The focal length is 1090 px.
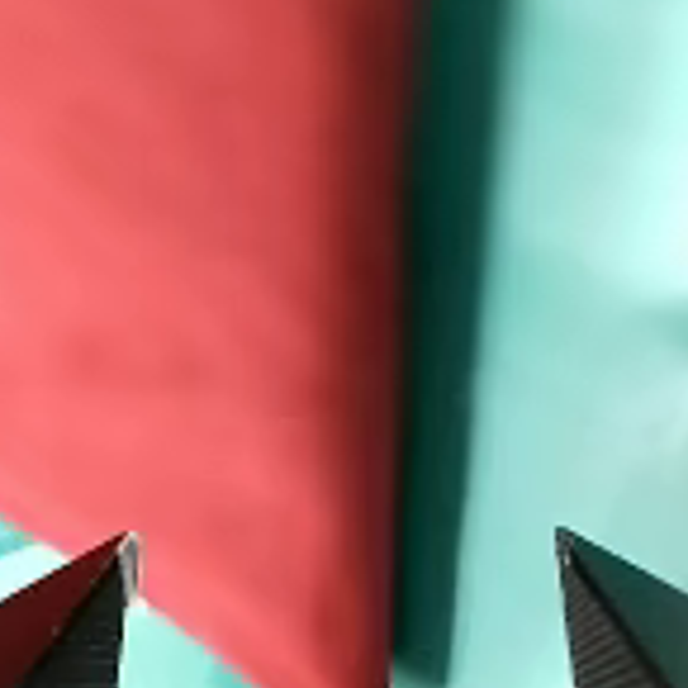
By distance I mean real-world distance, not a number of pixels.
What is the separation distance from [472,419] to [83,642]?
82 mm

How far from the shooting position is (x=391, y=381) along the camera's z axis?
19.1 centimetres

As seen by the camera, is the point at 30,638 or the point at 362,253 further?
the point at 362,253

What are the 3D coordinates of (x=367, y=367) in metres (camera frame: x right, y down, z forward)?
(0.004, 0.004, 0.188)

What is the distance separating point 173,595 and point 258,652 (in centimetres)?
2.8

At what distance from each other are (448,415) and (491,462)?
11mm

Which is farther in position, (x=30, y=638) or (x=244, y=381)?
(x=244, y=381)

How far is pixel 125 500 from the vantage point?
0.249 meters

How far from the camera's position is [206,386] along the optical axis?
0.211 m

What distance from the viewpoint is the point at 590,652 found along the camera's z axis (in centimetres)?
16.5

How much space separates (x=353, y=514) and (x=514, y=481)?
0.031 metres

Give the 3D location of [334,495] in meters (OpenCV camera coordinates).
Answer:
(-0.002, 0.028, 0.201)

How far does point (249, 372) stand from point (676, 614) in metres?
0.090

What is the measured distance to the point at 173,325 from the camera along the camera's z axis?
0.693 ft

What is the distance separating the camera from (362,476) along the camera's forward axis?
19.8 cm

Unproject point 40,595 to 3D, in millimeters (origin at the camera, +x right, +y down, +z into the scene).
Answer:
(-39, 32, 136)

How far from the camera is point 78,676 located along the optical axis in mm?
137

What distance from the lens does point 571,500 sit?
0.601 ft

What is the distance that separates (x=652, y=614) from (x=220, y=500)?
10.4 cm

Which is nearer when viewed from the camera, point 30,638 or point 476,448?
point 30,638

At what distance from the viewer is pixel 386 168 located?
171 millimetres
